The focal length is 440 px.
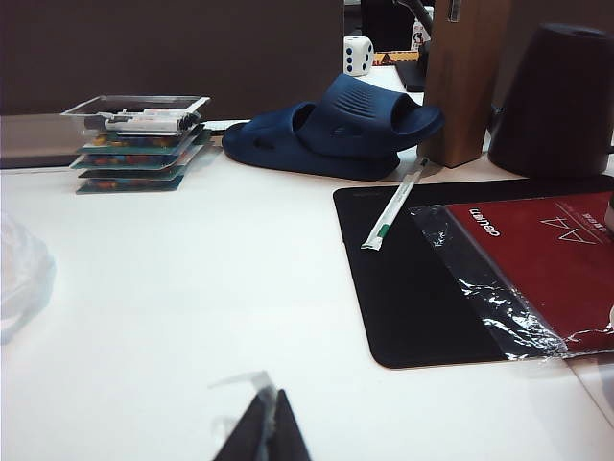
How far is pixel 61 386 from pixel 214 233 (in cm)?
20.7

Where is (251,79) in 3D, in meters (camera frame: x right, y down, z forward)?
(-0.099, -0.245, 0.716)

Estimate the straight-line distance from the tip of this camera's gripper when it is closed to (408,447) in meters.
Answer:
0.198

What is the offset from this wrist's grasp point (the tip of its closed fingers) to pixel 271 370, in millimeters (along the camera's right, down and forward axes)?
(-20, 63, 214)

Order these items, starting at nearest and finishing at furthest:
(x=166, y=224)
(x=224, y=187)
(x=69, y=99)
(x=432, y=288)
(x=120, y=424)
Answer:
(x=120, y=424)
(x=432, y=288)
(x=166, y=224)
(x=224, y=187)
(x=69, y=99)

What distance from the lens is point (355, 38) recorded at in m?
1.131

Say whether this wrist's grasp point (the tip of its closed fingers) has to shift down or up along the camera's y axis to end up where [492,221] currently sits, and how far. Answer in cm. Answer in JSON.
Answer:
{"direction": "up", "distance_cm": 4.5}

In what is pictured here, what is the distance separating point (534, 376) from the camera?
0.299 metres

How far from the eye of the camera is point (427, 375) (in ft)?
0.992

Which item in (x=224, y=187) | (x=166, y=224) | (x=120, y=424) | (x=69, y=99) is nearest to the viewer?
(x=120, y=424)

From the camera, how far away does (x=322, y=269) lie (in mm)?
408

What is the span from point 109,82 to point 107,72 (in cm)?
1.5

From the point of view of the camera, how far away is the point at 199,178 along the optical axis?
59.4 centimetres

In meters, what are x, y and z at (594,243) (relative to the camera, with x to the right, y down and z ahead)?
(0.268, 0.014, 0.416)

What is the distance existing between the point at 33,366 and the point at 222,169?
0.359m

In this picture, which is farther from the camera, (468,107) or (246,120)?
(246,120)

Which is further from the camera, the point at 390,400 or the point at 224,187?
the point at 224,187

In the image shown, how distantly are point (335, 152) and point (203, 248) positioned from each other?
220 mm

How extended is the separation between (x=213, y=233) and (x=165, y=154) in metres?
0.164

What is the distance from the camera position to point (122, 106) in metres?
0.640

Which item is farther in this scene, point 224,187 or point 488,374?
point 224,187

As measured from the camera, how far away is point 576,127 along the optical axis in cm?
52.6

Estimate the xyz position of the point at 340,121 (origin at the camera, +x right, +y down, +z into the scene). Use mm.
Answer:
(34, -134, 545)

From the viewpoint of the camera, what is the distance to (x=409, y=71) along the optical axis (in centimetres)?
108.3

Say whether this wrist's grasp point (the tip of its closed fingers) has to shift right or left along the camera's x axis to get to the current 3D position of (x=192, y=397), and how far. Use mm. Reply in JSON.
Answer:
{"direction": "left", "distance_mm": 71}

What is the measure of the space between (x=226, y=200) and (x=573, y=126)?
0.427m

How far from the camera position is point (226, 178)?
1.940 feet
